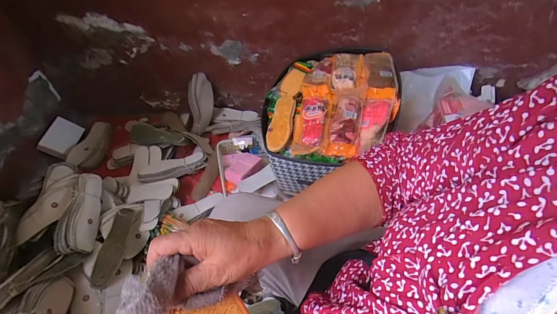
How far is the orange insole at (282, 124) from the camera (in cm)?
77.5
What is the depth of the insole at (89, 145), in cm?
115.4
